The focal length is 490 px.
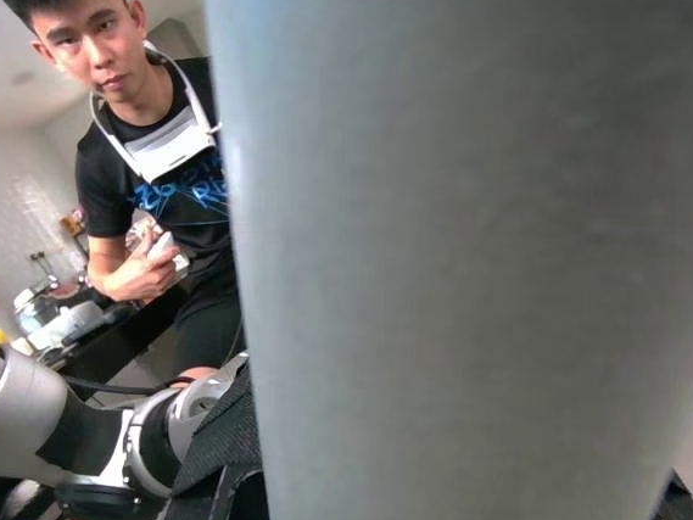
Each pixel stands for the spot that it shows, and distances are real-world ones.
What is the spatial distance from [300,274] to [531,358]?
0.025 m

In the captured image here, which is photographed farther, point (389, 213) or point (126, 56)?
point (126, 56)

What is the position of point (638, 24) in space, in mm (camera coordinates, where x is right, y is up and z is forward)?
(25, 20, 41)

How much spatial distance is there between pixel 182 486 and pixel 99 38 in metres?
0.994

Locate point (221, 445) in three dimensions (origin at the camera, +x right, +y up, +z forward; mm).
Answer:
(-17, -26, 68)

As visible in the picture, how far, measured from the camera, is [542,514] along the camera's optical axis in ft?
0.183

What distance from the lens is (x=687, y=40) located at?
4.1 centimetres

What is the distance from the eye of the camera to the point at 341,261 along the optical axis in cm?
4.9

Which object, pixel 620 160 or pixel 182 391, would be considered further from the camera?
pixel 182 391

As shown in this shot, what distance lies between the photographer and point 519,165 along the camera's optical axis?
0.144 ft

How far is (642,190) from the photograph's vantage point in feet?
0.143

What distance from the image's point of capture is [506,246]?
4.6cm

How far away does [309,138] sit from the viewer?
0.151 ft

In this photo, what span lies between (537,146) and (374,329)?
0.91 inches

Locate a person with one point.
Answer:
[151,184]

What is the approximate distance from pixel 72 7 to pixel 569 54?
3.317 feet

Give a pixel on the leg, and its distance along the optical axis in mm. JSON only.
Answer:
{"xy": [479, 257], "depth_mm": 46}

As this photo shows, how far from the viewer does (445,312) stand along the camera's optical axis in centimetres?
4.8

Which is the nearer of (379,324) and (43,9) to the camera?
(379,324)
